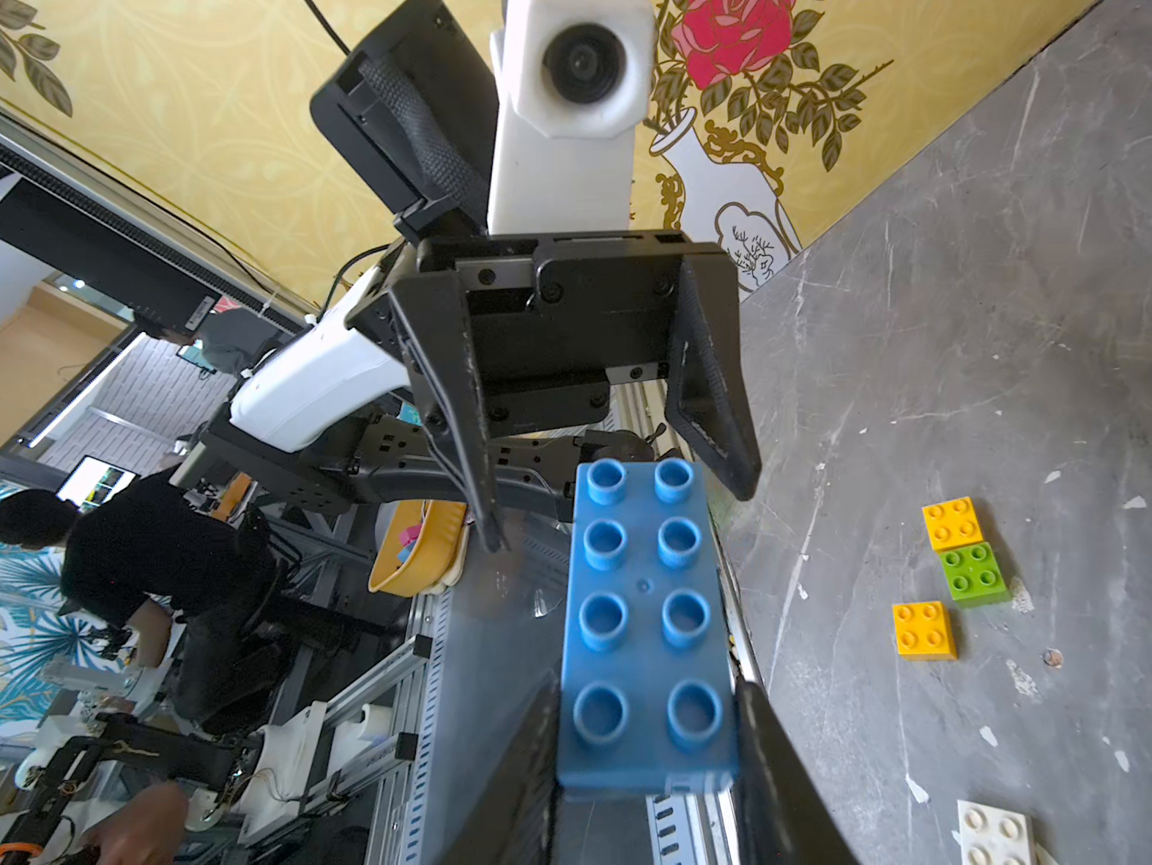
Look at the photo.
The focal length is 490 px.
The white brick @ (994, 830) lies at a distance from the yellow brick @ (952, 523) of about 17 cm.
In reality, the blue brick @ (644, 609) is 3 cm wide.
